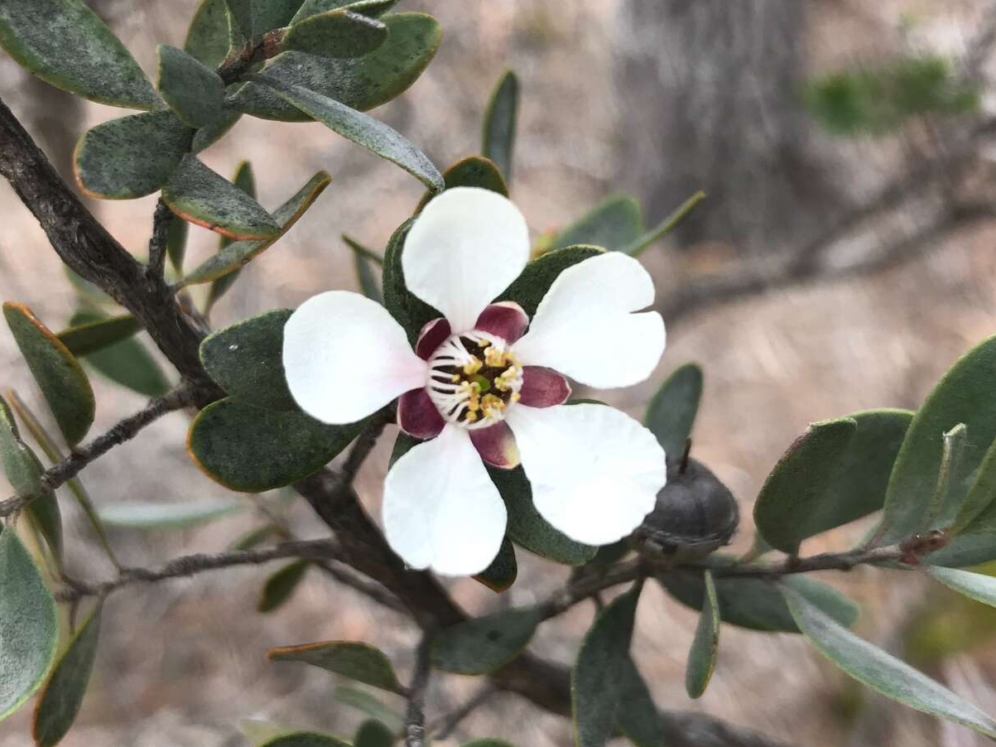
<question>What's the white flower's width? Answer in centimetres.</question>
<answer>2.6 centimeters</answer>
<question>What width must the gripper clear to close on the white petal near (589,468)? Answer in centimetres.</question>
<answer>0.9 centimeters</answer>
